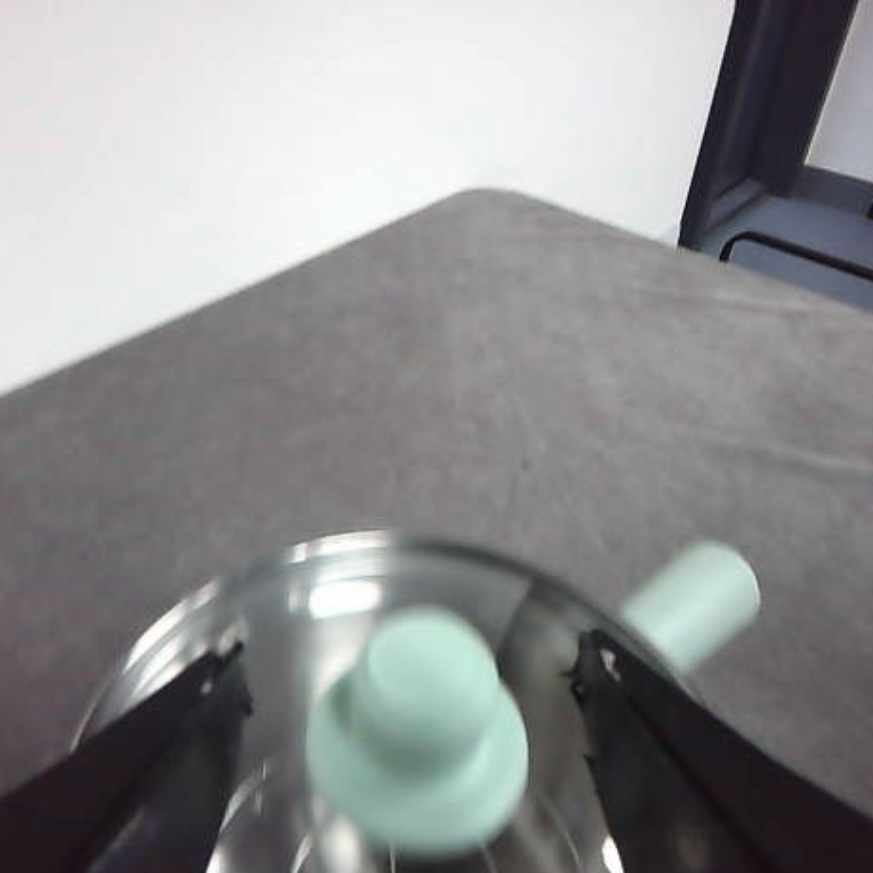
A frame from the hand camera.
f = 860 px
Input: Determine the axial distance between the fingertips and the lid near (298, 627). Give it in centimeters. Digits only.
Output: 11.1
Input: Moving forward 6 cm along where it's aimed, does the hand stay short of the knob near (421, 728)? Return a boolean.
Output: false
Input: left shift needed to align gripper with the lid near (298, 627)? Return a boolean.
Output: true
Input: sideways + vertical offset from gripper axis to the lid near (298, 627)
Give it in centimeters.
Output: left 3.5; down 6.3
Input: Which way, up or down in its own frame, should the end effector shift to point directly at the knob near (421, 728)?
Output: down
